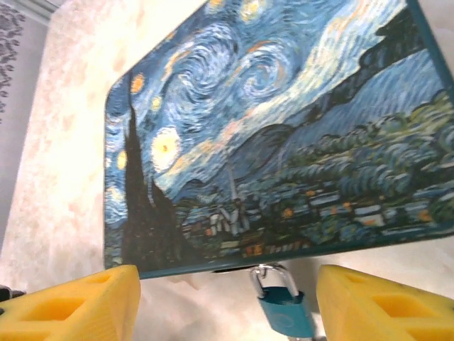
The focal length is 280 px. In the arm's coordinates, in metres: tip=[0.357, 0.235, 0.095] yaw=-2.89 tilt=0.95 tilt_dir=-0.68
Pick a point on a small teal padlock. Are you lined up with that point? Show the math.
Small teal padlock: at (284, 305)
Spot straight below the gripper: (244, 277)
Offset right in the image: about -0.012 m (measured in the arm's xy plane; from this camera angle, the point appears right of the landing spot)
Offset up in the image: about -0.019 m
Image right, in the arm's axes = (cos(yaw), sin(yaw)) = (cos(-2.89), sin(-2.89)) = (-0.969, -0.249)
Image up, in the arm's axes = (-sin(yaw), cos(yaw)) = (0.249, -0.969)
Move = offset right * image right + offset up * image up = -0.012 * (-0.969, -0.249) + (-0.019) * (0.249, -0.969) = (0.007, 0.021) m
Target = tip + move = (0.357, 0.235) + (0.007, 0.021) = (0.364, 0.256) m
Distance to move = sqrt(0.007^2 + 0.021^2) = 0.022 m
Lined up (within 0.02 m)? 0.022 >= 0.02, so no
